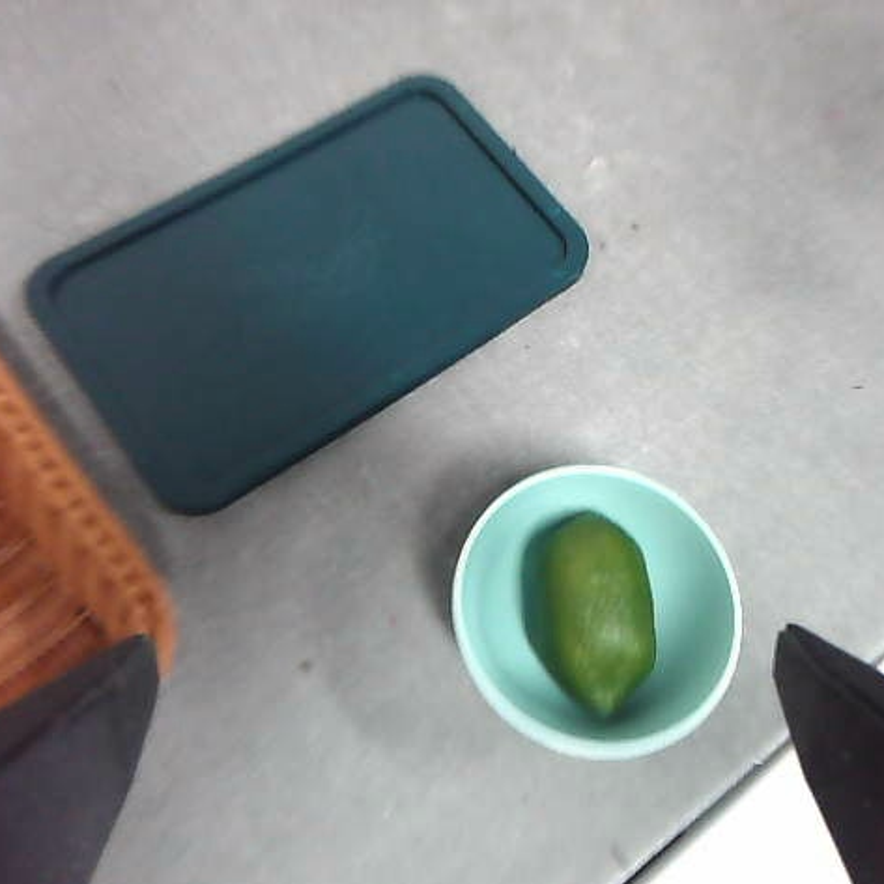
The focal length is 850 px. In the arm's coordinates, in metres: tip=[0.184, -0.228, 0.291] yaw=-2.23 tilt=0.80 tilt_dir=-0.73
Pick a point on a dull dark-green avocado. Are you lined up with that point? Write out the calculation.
Dull dark-green avocado: at (591, 610)
Spot straight below the gripper: (431, 783)
Gap right in the picture ≈ 0.066 m
Gap up in the picture ≈ 0.065 m
Picture right, in the arm's axes = (cos(yaw), sin(yaw)) = (cos(-2.23), sin(-2.23)) = (-0.612, -0.790)
Picture up, in the arm's axes = (-sin(yaw), cos(yaw)) = (0.790, -0.612)
Move = gap right × picture right + gap up × picture up = 0.066 × (-0.612, -0.790) + 0.065 × (0.790, -0.612) = (0.011, -0.092) m
New position = tip + move = (0.184, -0.228) + (0.011, -0.092) = (0.195, -0.320) m
Length of the move = √(0.011² + (-0.092)²) = 0.093 m
Lined up (within 0.02 m)? 0.093 ≥ 0.02, so no
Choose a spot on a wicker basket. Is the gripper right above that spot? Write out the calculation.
Wicker basket: at (28, 507)
Spot straight below the gripper: (431, 783)
Gap right in the picture ≈ -0.173 m
Gap up in the picture ≈ 0.106 m
Picture right, in the arm's axes = (cos(yaw), sin(yaw)) = (cos(-2.23), sin(-2.23)) = (-0.612, -0.790)
Picture up, in the arm's axes = (-sin(yaw), cos(yaw)) = (0.790, -0.612)
Move = gap right × picture right + gap up × picture up = -0.173 × (-0.612, -0.790) + 0.106 × (0.790, -0.612) = (0.190, 0.072) m
New position = tip + move = (0.184, -0.228) + (0.190, 0.072) = (0.374, -0.156) m
Length of the move = √(0.190² + 0.072²) = 0.203 m
Lined up (within 0.02 m)? 0.203 ≥ 0.02, so no
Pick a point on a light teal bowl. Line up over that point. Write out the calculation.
Light teal bowl: at (492, 645)
Spot straight below the gripper: (431, 783)
Gap right in the picture ≈ 0.026 m
Gap up in the picture ≈ 0.055 m
Picture right, in the arm's axes = (cos(yaw), sin(yaw)) = (cos(-2.23), sin(-2.23)) = (-0.612, -0.790)
Picture up, in the arm's axes = (-sin(yaw), cos(yaw)) = (0.790, -0.612)
Move = gap right × picture right + gap up × picture up = 0.026 × (-0.612, -0.790) + 0.055 × (0.790, -0.612) = (0.028, -0.054) m
New position = tip + move = (0.184, -0.228) + (0.028, -0.054) = (0.212, -0.282) m
Length of the move = √(0.028² + (-0.054)²) = 0.061 m
Lined up before the move (within 0.02 m)? 0.061 ≥ 0.02, so no
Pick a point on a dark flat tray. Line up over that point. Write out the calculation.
Dark flat tray: at (309, 281)
Spot straight below the gripper: (431, 783)
Gap right in the picture ≈ -0.070 m
Gap up in the picture ≈ 0.247 m
Picture right, in the arm's axes = (cos(yaw), sin(yaw)) = (cos(-2.23), sin(-2.23)) = (-0.612, -0.790)
Picture up, in the arm's axes = (-sin(yaw), cos(yaw)) = (0.790, -0.612)
Move = gap right × picture right + gap up × picture up = -0.070 × (-0.612, -0.790) + 0.247 × (0.790, -0.612) = (0.238, -0.096) m
New position = tip + move = (0.184, -0.228) + (0.238, -0.096) = (0.422, -0.324) m
Length of the move = √(0.238² + (-0.096)²) = 0.257 m
Lined up before the move (within 0.02 m)? 0.257 ≥ 0.02, so no
